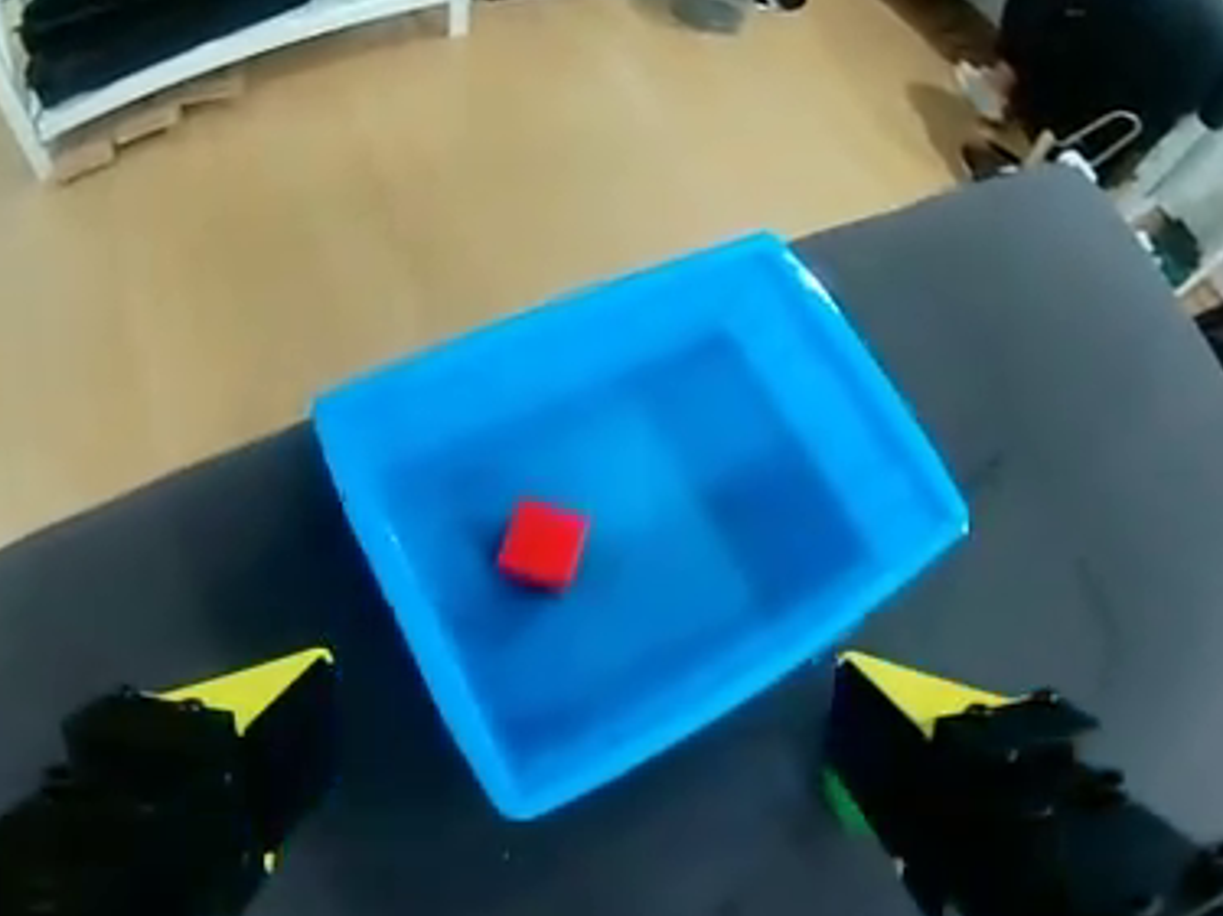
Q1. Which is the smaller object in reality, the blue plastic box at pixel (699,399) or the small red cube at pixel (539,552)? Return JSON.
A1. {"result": "small red cube"}

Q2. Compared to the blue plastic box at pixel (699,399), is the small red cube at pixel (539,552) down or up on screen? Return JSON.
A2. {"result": "down"}

